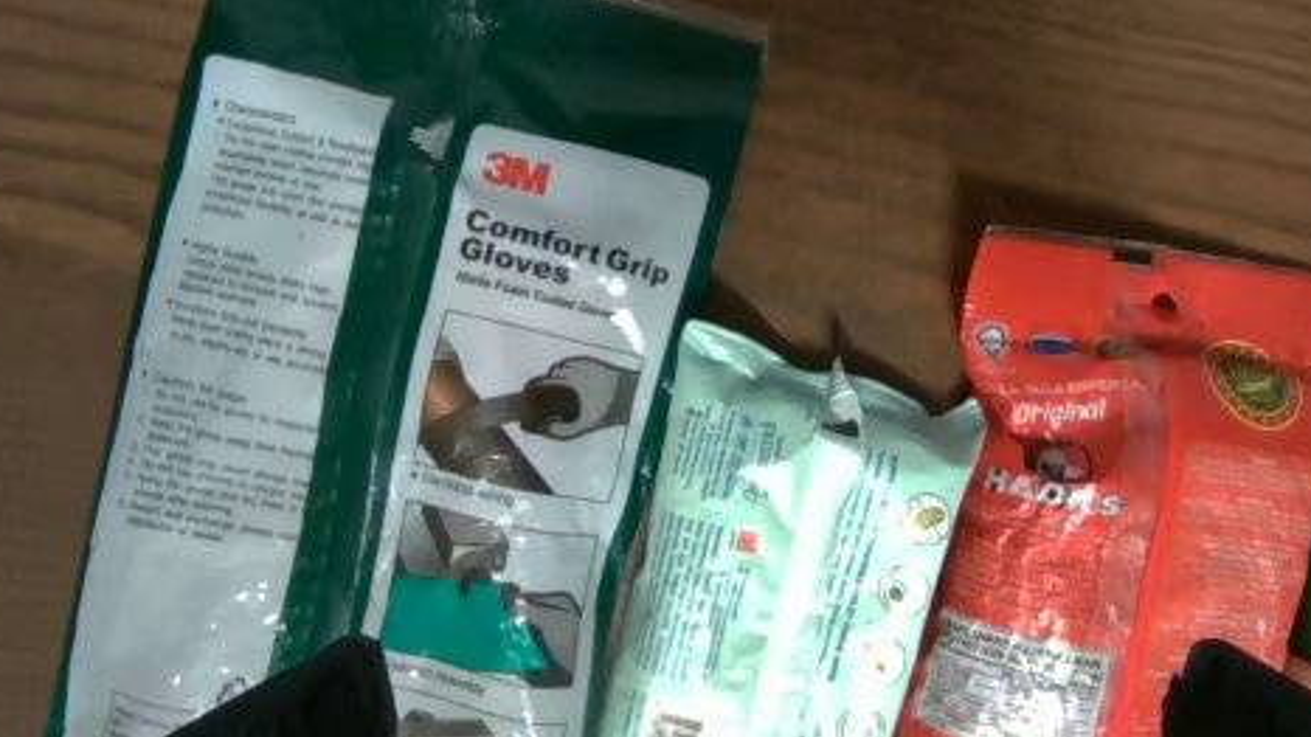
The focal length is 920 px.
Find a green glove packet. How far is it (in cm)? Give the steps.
Location: (400, 395)
Opposite edges: (131, 348), (650, 464)
Span in pixels = sqrt((650 - 131)^2 + (464 - 348)^2) = 532 px
True span ≈ 13.1 cm
Distance from the camera = focal length * true span / span in pixels = 920 * 13.1 / 532 = 22.7 cm
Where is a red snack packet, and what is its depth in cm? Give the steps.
Location: (1121, 549)
Opposite edges: (959, 520), (1303, 580)
Span in pixels = sqrt((1303 - 959)^2 + (580 - 520)^2) = 349 px
True span ≈ 8.9 cm
Distance from the camera = focal length * true span / span in pixels = 920 * 8.9 / 349 = 23.5 cm
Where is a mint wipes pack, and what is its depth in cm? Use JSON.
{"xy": [780, 594], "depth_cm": 22.5}
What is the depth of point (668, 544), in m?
0.225
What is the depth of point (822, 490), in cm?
22.4
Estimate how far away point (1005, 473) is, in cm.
22.8
